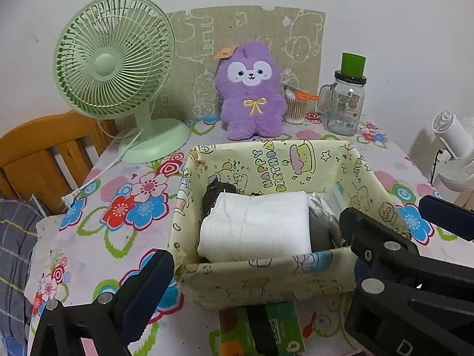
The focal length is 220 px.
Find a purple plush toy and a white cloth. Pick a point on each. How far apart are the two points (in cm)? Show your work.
Purple plush toy: pixel (247, 80), depth ≈ 39.7 cm
White cloth: pixel (243, 227), depth ≈ 16.9 cm
Difference across the image ≈ 24.6 cm
Depth difference = 39.7 - 16.9 = 22.8 cm
Straight-line distance = √(difference across the image² + depth difference²) = √(24.6² + 22.8²) = 33.5 cm
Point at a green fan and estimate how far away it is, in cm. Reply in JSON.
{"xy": [116, 48], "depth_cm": 21.0}
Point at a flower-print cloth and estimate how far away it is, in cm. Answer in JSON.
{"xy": [112, 230], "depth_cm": 26.4}
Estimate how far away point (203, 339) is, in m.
0.17
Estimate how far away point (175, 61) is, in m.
0.43
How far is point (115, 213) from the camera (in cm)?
28.7
